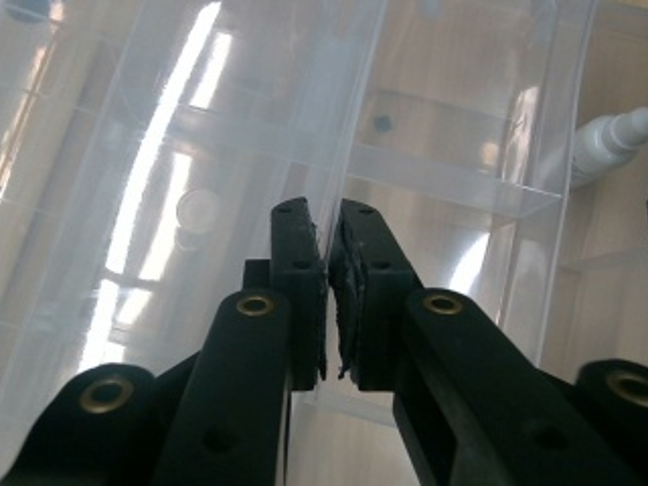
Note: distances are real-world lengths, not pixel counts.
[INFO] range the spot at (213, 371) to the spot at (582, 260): 300 mm.
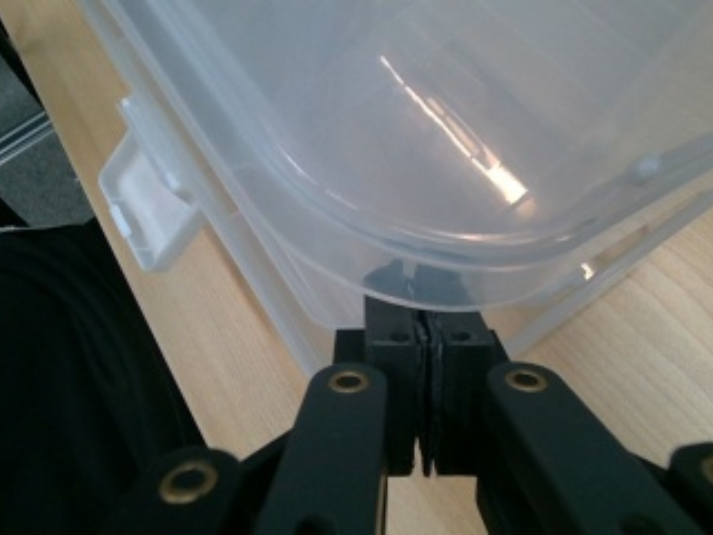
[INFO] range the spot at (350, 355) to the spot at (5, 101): 1709 mm.
